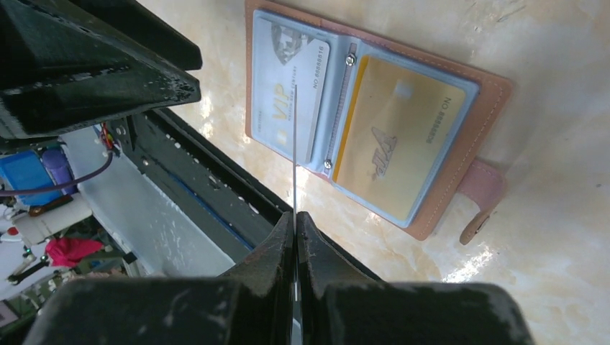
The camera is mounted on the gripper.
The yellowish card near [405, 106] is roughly 53 mm across.
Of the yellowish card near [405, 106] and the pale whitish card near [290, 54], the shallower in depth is the yellowish card.
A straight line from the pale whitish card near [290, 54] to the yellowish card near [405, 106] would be 76 mm long.
